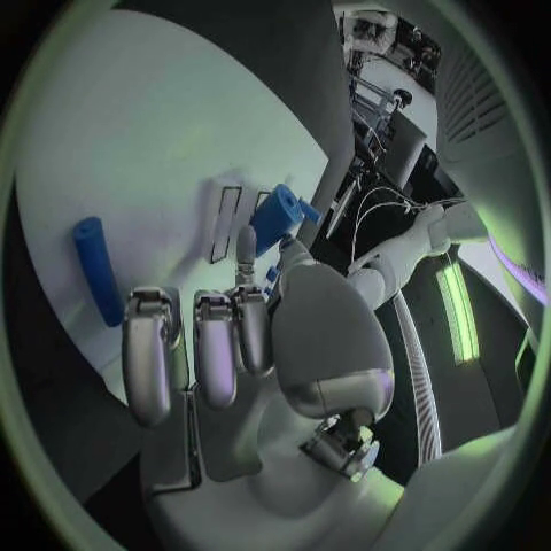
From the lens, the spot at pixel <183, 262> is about 11.1 centimeters away.
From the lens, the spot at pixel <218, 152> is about 8.8 centimeters away.
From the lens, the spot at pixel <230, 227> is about 12.3 centimeters away.
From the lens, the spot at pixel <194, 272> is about 12.9 centimeters away.
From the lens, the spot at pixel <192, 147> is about 7.1 centimeters away.
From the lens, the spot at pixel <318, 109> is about 15.3 centimeters away.
